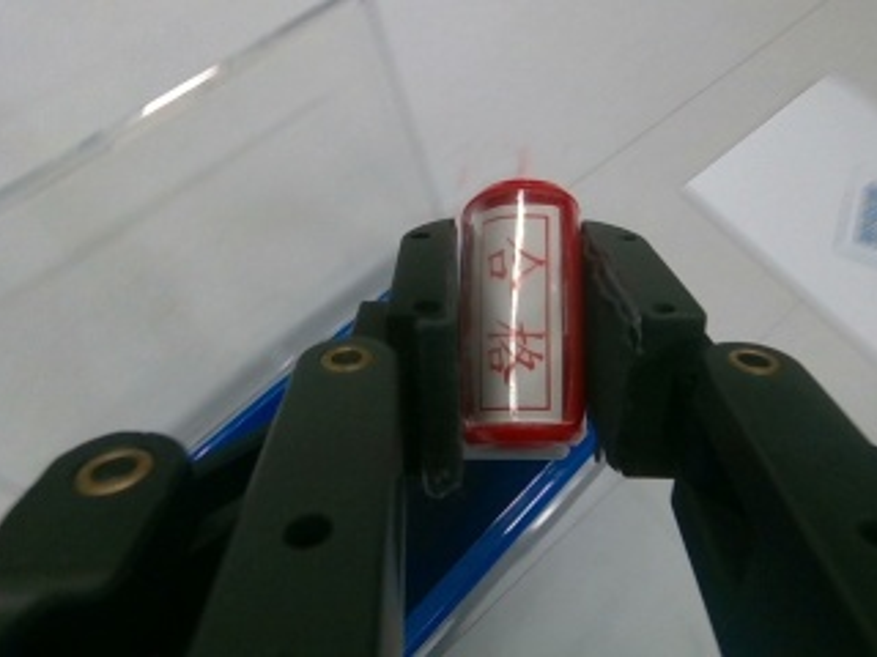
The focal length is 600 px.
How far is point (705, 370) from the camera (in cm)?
7.8
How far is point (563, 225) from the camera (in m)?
0.108
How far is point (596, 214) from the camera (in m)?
0.233
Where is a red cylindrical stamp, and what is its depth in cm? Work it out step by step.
Pixel: (519, 231)
Endpoints: (518, 181), (523, 447)
Size in the image = √((523 - 518)² + (447 - 181)²) = 266 px
Physical size ≈ 4.7 cm
Depth = focal length · physical size / size in the image = 600 · 4.7 / 266 = 10.6 cm
